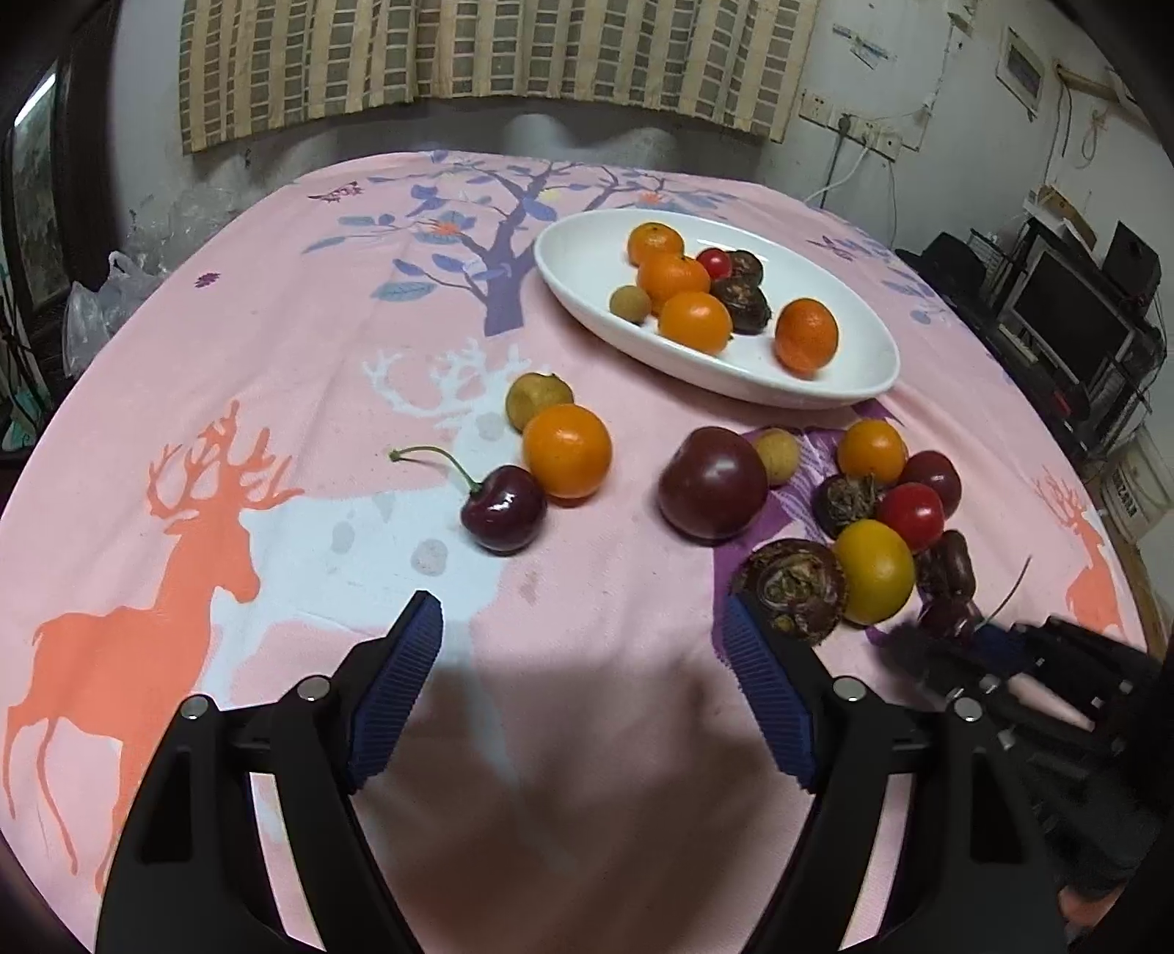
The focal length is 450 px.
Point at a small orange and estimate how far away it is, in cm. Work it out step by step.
Position in the image: (564, 439)
Edges: (540, 412), (597, 489)
Apparent size = √((597 − 540)² + (489 − 412)²) = 96 px
True size ≈ 3.5 cm
Depth = focal length × true size / apparent size = 450 × 3.5 / 96 = 16.4 cm
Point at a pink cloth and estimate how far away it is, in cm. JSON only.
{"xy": [580, 787], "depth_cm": 11.0}
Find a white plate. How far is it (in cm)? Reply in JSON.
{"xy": [580, 256], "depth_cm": 29.4}
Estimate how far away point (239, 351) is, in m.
0.205
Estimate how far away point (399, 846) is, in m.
0.090
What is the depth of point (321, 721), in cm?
6.3
